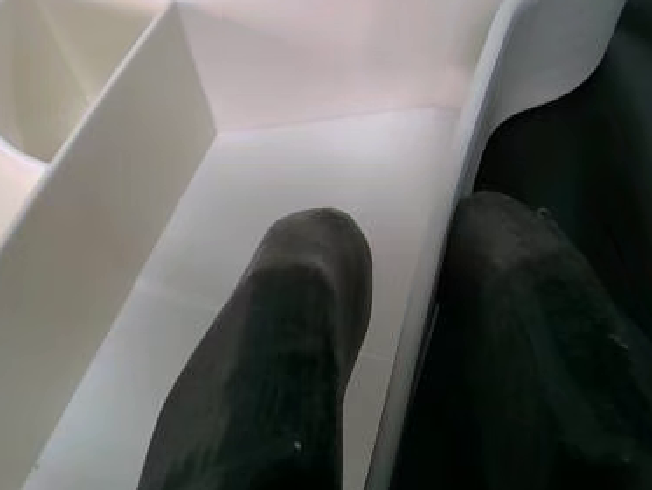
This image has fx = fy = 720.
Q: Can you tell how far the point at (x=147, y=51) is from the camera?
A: about 13.2 cm
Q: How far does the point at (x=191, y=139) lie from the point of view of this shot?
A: about 15.2 cm
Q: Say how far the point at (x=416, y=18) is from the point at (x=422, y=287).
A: about 6.1 cm
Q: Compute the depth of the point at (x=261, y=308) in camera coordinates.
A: about 6.9 cm
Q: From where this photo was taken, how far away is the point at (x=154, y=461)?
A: about 6.5 cm
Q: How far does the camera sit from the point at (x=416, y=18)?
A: about 12.7 cm
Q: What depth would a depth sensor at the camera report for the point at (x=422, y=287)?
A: about 8.8 cm
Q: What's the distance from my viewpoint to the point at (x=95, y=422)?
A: about 12.3 cm
